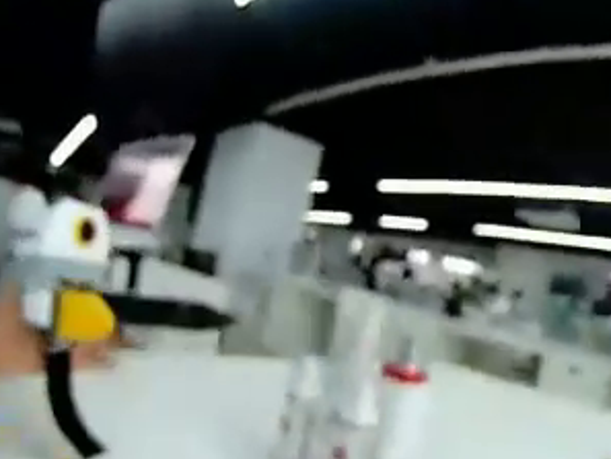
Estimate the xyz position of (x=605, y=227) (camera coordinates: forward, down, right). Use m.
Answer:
(3.927, -0.111, 3.216)

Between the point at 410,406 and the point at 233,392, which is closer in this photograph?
the point at 410,406

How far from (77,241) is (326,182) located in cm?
573.3

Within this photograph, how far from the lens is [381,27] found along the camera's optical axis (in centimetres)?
308.4

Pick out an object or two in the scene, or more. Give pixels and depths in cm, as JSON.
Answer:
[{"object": "tall tube", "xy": [354, 342], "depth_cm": 41.0}, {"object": "red-capped bottle", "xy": [402, 416], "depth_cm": 35.0}, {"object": "small bottle", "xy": [303, 416], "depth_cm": 37.2}]

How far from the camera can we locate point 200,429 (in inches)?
17.46

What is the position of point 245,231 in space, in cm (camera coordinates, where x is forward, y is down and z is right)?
(483.9, 1.6, -66.3)

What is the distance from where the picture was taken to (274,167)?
5.133 m

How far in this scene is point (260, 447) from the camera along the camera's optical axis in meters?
0.428

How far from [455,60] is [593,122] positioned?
1.399m

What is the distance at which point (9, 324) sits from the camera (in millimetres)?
293

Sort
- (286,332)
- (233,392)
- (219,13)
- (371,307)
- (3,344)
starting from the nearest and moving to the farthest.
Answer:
(3,344), (371,307), (233,392), (219,13), (286,332)

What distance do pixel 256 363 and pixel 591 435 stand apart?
65.7 centimetres

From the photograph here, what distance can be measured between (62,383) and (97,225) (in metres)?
0.134

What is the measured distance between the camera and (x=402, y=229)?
5378mm

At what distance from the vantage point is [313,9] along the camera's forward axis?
3.064 metres

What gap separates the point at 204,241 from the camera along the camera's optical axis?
500.8cm

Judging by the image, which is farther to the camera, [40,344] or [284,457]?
[284,457]
